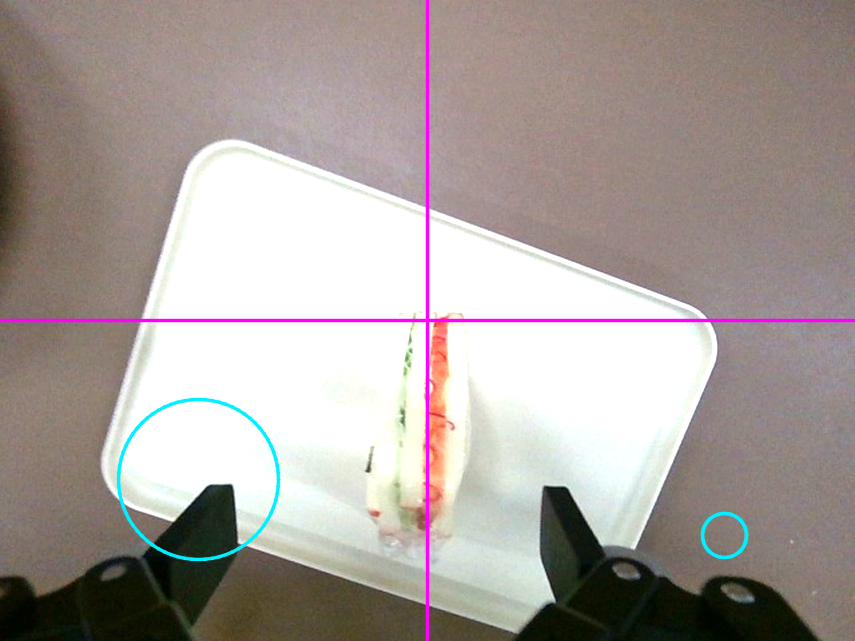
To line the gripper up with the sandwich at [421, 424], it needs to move 0.7 cm to the right.
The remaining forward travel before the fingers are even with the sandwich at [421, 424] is 14.8 cm.
